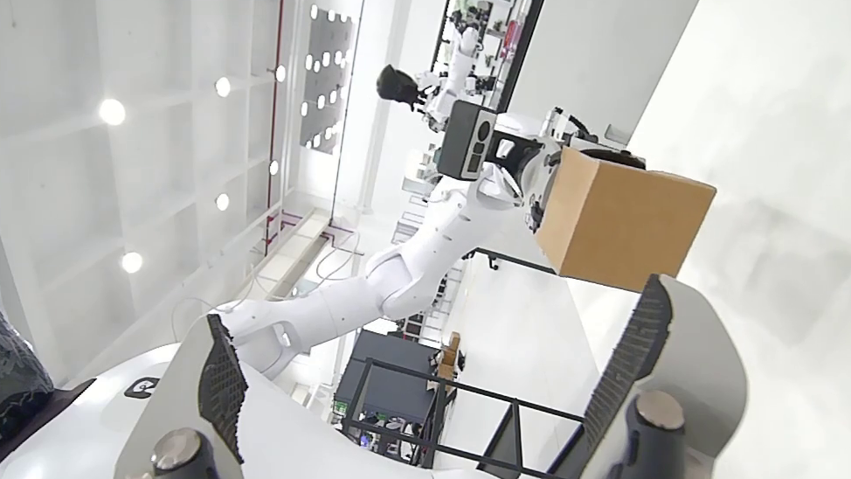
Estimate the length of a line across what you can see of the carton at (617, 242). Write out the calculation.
Real span ≈ 7.9 cm
Edges: (607, 286), (636, 170)
Span in pixels = sqrt((636 - 607)^2 + (286 - 170)^2) = 120 px
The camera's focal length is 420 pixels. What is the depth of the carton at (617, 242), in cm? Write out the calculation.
Depth = focal length * real span / span in pixels = 420 * 7.9 / 120 = 27.6 cm
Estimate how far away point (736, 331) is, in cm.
37.7
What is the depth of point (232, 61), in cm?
497.3
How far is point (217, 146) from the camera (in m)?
5.201
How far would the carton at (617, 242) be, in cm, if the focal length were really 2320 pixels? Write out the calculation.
Depth = focal length * real span / span in pixels = 2320 * 7.9 / 120 = 152.7 cm
